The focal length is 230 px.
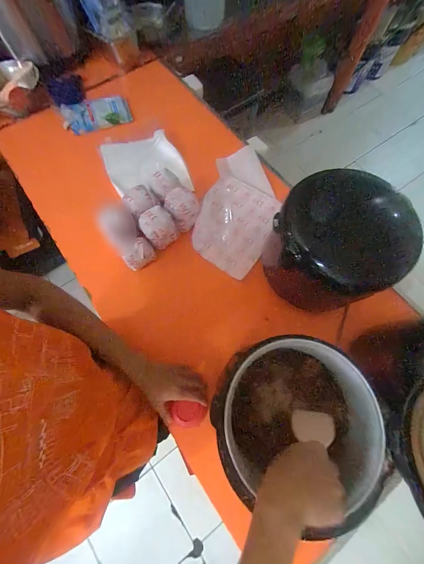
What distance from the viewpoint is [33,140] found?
80.6cm

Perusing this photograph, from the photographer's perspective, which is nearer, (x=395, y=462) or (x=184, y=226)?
(x=395, y=462)

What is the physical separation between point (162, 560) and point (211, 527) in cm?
25.8

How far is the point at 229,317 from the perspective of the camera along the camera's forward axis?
64.6 centimetres

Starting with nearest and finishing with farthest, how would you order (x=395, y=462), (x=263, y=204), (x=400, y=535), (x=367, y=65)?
1. (x=395, y=462)
2. (x=263, y=204)
3. (x=400, y=535)
4. (x=367, y=65)

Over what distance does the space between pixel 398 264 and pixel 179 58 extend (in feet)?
3.03

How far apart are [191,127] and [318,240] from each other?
2.626ft

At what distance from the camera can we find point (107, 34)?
75.8 centimetres

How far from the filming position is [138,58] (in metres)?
0.78

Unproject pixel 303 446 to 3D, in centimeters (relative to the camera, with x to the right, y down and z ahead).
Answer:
(12.6, 22.6, 31.7)

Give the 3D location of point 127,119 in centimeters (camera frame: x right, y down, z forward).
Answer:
(-28.0, -54.2, 76.6)

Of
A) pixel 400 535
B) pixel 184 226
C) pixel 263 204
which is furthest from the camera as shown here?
pixel 400 535

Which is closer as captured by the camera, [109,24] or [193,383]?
[193,383]

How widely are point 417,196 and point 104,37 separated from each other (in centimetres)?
223.4

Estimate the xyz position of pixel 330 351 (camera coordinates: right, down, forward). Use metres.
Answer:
(0.193, 0.114, 0.376)

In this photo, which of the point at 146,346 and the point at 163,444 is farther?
the point at 163,444

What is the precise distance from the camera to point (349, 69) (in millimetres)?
1623

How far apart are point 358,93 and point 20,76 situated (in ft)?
7.81

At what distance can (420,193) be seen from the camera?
179.0cm

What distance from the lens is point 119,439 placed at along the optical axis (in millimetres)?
388

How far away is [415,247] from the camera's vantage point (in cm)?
45.4

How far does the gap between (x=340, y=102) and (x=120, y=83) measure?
1.96m

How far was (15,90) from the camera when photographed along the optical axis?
2.467 ft
